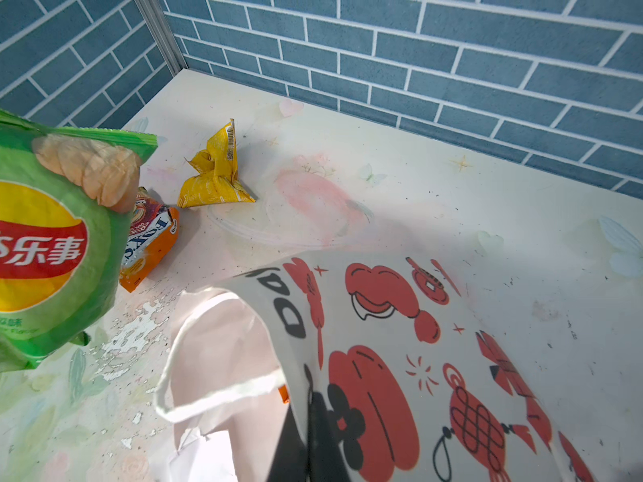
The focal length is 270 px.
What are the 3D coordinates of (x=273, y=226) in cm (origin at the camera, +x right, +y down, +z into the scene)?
(-7.5, -2.0, 42.1)

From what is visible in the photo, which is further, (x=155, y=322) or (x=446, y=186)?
(x=446, y=186)

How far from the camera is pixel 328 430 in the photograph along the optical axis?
0.073 m

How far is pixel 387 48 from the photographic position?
0.440 metres

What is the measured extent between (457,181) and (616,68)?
19.0cm

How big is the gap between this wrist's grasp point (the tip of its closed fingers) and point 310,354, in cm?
1.7

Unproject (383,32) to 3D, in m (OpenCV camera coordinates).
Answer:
(0.091, -0.291, 0.426)

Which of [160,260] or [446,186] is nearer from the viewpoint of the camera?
[160,260]

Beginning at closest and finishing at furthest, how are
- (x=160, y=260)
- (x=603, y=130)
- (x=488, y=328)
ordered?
(x=488, y=328)
(x=160, y=260)
(x=603, y=130)

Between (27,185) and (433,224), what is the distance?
0.428 meters

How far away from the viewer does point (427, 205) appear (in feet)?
1.413

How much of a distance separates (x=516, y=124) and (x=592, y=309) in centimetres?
26.0

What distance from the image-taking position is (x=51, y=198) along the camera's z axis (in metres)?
0.155

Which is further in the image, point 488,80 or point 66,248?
point 488,80

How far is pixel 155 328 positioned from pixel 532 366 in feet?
1.549

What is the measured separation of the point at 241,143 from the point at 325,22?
9.07 inches

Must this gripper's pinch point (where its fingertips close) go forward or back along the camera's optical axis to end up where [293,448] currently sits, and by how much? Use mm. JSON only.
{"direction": "back", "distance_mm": 25}

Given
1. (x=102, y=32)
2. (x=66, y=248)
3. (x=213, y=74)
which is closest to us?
(x=66, y=248)

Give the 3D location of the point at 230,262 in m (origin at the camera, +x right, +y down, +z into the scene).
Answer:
(-0.136, 0.032, 0.395)

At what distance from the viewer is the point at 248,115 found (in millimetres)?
550

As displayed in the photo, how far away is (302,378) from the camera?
0.085m

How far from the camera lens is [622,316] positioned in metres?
0.346

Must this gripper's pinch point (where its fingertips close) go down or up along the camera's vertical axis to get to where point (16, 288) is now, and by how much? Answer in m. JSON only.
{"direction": "up", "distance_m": 0.028}

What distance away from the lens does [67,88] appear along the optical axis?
49.5cm

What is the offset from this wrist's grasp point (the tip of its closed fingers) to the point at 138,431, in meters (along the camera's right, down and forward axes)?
(-0.211, 0.158, 0.208)

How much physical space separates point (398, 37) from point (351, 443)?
49.0cm

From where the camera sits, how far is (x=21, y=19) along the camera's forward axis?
41.7 cm
